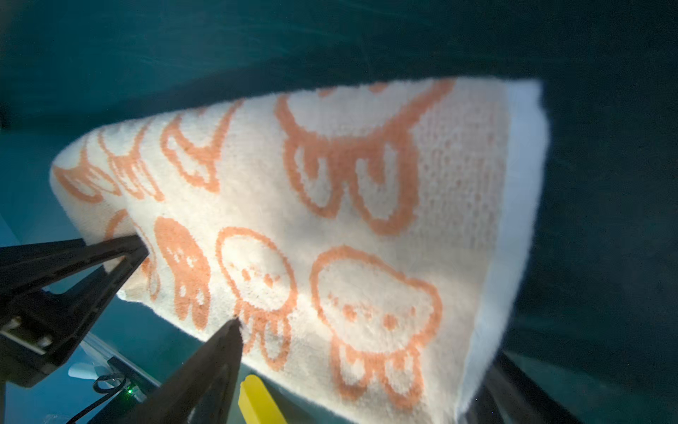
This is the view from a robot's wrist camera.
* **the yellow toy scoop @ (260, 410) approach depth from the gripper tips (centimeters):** 3
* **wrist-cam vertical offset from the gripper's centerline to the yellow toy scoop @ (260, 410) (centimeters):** down: 13
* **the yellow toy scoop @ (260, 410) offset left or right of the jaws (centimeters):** left: 6
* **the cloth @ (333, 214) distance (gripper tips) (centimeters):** 5
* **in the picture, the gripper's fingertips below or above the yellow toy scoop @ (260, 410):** above
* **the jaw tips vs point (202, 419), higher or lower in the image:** higher
